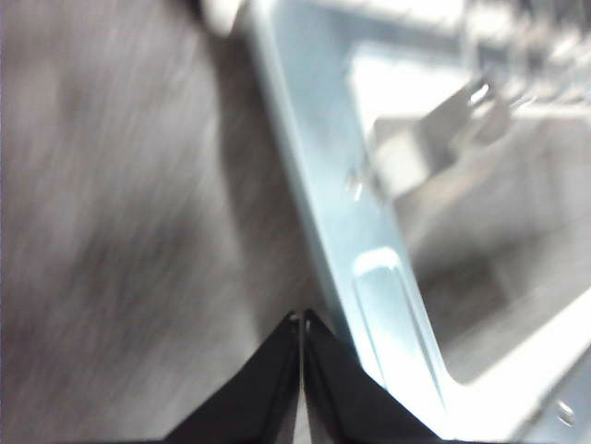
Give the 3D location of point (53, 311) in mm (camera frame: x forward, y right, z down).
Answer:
(115, -68, 24)

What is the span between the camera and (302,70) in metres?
0.144

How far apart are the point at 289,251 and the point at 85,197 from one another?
75 mm

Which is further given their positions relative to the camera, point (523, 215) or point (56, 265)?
point (523, 215)

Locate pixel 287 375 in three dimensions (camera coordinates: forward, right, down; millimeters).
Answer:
(96, -3, 35)

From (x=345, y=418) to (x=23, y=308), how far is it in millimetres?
91

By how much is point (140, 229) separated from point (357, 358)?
78 mm

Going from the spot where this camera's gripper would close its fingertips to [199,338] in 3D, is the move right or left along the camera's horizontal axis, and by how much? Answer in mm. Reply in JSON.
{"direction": "left", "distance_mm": 35}

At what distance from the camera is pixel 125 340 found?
0.125m

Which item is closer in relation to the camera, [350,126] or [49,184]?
[49,184]

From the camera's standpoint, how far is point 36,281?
11.3 cm

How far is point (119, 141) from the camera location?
0.436 ft

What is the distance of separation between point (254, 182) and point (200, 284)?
4.4 cm

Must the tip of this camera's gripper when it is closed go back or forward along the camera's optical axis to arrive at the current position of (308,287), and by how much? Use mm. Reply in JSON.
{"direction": "forward", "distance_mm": 46}

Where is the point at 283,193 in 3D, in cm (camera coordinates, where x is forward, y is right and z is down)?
(16.9, -0.7, -1.2)

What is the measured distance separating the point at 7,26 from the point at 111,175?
49 millimetres

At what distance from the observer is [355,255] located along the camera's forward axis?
0.449 ft

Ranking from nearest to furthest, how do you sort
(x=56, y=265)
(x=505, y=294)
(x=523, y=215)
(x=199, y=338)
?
(x=56, y=265) < (x=199, y=338) < (x=505, y=294) < (x=523, y=215)

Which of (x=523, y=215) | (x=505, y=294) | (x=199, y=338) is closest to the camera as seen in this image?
(x=199, y=338)

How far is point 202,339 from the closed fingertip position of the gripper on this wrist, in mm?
39

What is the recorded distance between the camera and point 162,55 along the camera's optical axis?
14.6cm

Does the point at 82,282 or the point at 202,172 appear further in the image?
the point at 202,172

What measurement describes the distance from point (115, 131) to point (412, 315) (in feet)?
0.379

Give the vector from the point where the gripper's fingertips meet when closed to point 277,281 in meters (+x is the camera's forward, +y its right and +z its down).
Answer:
(0.038, -0.011, -0.007)

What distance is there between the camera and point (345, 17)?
166 mm

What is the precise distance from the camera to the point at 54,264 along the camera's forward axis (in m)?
0.117

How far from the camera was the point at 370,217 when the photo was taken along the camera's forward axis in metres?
0.147
